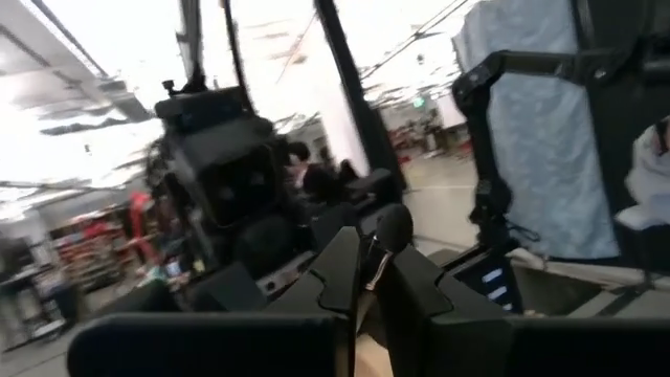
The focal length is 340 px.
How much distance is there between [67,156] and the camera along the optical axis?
4861 mm

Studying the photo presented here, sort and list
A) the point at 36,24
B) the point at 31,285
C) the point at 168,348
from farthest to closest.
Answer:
1. the point at 31,285
2. the point at 36,24
3. the point at 168,348

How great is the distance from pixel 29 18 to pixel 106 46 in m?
0.631

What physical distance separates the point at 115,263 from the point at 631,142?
617.2 centimetres

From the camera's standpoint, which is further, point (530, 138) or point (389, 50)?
point (389, 50)

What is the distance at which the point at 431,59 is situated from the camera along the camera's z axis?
480.4 cm

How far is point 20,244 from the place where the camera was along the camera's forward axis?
15.917ft

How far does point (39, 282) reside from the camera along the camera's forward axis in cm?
481.5

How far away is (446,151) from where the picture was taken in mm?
5124

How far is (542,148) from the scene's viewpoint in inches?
80.86

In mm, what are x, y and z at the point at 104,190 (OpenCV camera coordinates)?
(-3503, -20, 5051)

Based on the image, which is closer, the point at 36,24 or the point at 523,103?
the point at 523,103

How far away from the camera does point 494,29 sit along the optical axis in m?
2.011

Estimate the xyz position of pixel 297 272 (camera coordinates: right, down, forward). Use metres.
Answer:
(-0.022, 0.045, 0.189)

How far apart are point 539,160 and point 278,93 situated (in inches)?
150.04

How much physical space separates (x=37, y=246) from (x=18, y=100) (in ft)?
6.903

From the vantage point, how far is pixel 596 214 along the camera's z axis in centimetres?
193.2
